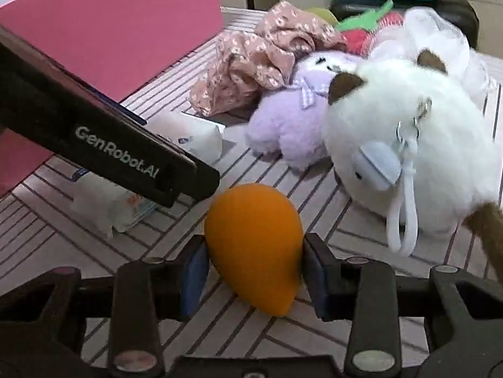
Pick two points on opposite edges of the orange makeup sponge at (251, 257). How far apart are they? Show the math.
True span: about 4.6 cm
Opposite edges: (249, 304), (256, 183)
Span in the image = sqrt((256 - 249)^2 + (304 - 183)^2) = 121 px
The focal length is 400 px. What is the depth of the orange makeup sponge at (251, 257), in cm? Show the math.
Depth = focal length * true span / span in the image = 400 * 4.6 / 121 = 15.2 cm
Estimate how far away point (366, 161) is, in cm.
13.7
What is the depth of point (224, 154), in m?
0.23
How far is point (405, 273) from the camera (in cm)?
15.5
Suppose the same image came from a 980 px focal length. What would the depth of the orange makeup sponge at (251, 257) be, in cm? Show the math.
Depth = focal length * true span / span in the image = 980 * 4.6 / 121 = 37.3 cm
